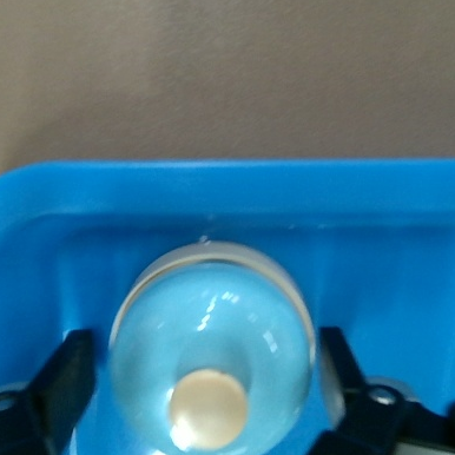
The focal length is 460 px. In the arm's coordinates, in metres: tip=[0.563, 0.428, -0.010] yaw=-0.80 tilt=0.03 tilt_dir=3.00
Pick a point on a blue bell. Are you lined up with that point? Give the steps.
Blue bell: at (210, 356)
Where the gripper would land: (205, 342)
Offset right in the image: about 0.005 m
Offset up in the image: about 0.020 m (as if seen from straight overhead; perspective puts the point's pixel below the landing spot)
Image right, in the arm's axes = (cos(yaw), sin(yaw)) = (cos(-0.80), sin(-0.80)) = (0.697, -0.717)
Image up, in the arm's axes = (-sin(yaw), cos(yaw)) = (0.717, 0.697)
Move = offset right * image right + offset up * image up = 0.005 * (0.697, -0.717) + 0.020 * (0.717, 0.697) = (0.018, 0.010) m
New position = tip + move = (0.563, 0.428) + (0.018, 0.010) = (0.581, 0.438) m
Distance to move = sqrt(0.018^2 + 0.010^2) = 0.021 m
Lined up (within 0.02 m)? 0.021 >= 0.02, so no
